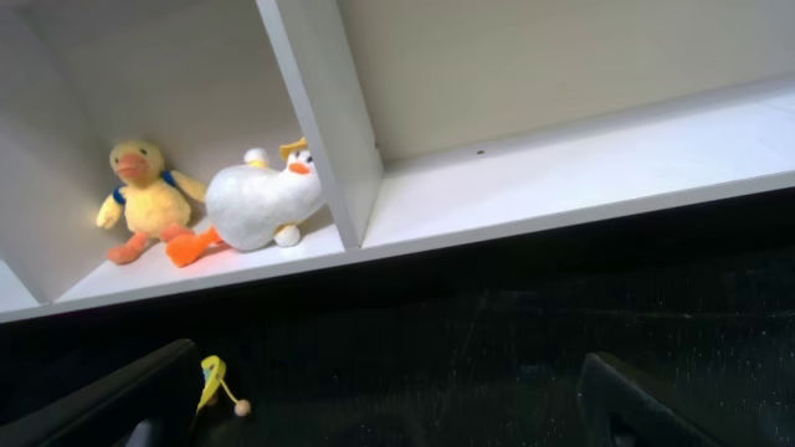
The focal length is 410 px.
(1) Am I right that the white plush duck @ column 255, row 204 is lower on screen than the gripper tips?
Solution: No.
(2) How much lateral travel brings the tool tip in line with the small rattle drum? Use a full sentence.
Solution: Laterally, the small rattle drum lies away from the gripper tips by 15.2 centimeters to the left.
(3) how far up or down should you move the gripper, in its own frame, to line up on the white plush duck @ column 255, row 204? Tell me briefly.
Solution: It's 7.1 centimeters down in the gripper's frame.
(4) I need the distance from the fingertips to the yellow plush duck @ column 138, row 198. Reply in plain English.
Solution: Straight-line range from the fingertips to the yellow plush duck @ column 138, row 198: 43.3 centimeters.
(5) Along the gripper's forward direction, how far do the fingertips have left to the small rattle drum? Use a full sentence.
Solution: Depth-wise, along the approach, the small rattle drum lies in front of the fingers by 15.7 centimeters.
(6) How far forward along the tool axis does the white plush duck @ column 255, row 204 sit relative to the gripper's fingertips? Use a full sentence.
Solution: The gripper's remaining advance to be level with the white plush duck @ column 255, row 204 is 23.5 centimeters.
